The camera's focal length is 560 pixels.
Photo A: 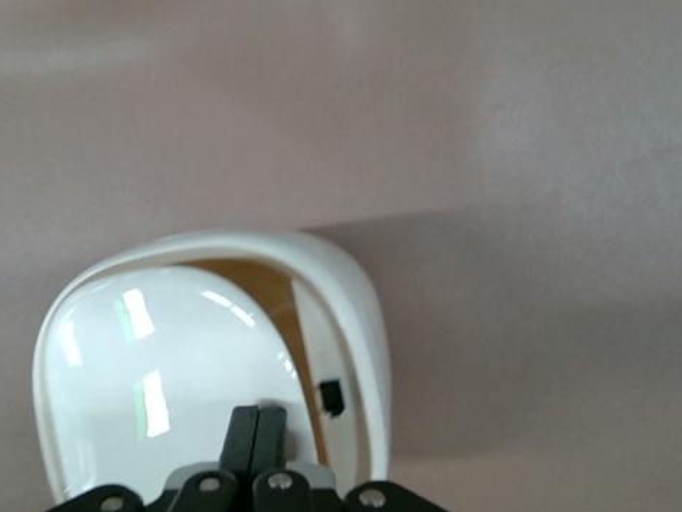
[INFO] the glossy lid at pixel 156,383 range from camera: 18cm
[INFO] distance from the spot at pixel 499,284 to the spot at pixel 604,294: 6cm
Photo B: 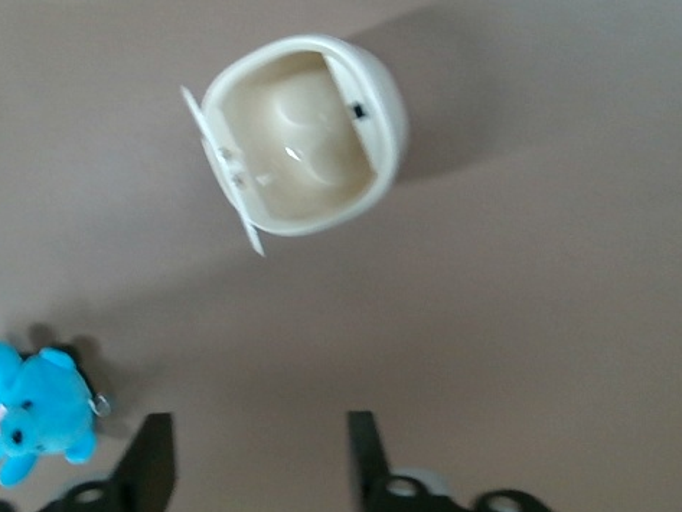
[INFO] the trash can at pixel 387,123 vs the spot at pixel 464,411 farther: The spot at pixel 464,411
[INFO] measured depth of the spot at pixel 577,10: 44cm
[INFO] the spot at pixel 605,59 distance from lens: 45cm
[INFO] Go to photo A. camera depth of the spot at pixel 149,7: 33cm
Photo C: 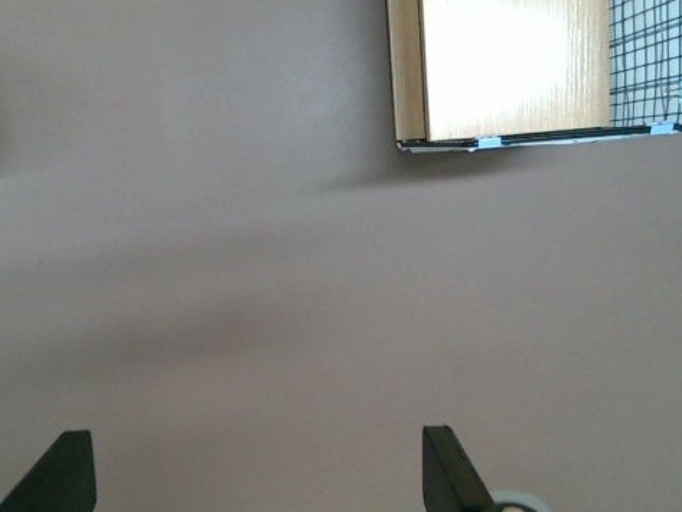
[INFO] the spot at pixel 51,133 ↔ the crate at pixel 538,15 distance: 51cm
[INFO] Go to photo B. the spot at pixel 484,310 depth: 54cm
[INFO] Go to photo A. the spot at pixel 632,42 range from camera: 30cm
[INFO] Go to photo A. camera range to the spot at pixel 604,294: 32cm
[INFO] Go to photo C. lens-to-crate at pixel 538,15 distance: 47cm
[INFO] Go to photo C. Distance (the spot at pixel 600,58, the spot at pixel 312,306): 39cm
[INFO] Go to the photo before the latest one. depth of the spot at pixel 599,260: 50cm
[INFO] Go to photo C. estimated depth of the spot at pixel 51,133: 59cm
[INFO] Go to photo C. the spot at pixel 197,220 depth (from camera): 63cm
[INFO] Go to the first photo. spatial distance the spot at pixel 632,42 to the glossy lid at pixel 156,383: 29cm
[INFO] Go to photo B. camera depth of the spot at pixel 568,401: 55cm
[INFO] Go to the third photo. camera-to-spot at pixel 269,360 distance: 67cm
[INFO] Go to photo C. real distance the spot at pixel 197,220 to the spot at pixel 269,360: 19cm
